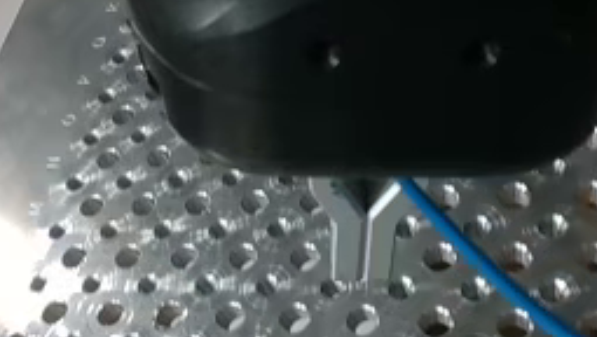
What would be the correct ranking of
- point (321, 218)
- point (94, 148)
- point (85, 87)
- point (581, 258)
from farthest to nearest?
point (85, 87), point (94, 148), point (321, 218), point (581, 258)

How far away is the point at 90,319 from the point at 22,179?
0.072m

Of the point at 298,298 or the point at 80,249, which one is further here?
the point at 80,249

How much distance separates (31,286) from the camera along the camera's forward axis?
234 millimetres

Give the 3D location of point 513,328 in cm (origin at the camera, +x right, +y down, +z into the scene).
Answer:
(5.6, 4.2, 18.3)

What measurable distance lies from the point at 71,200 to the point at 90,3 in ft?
0.335

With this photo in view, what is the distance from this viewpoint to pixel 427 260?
20.0cm

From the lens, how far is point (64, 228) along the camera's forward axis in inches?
9.66

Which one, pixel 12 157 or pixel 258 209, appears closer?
pixel 258 209

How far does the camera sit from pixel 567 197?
0.200 metres

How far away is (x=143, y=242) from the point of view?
232mm

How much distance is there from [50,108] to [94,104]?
1.9cm

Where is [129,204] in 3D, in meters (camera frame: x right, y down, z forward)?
(-0.058, 0.012, 0.243)

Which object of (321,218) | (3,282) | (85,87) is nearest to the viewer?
(321,218)

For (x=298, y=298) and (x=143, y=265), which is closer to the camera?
(x=298, y=298)

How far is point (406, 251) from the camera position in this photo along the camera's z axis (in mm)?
204

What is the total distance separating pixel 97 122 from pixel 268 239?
9.2 centimetres

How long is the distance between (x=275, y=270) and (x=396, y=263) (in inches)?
1.46

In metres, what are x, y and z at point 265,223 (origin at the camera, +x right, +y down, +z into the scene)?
(-0.010, 0.017, 0.224)

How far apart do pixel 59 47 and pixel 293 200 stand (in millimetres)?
137

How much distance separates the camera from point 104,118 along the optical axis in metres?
0.271

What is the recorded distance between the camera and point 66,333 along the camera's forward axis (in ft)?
0.721

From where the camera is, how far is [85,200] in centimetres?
25.1
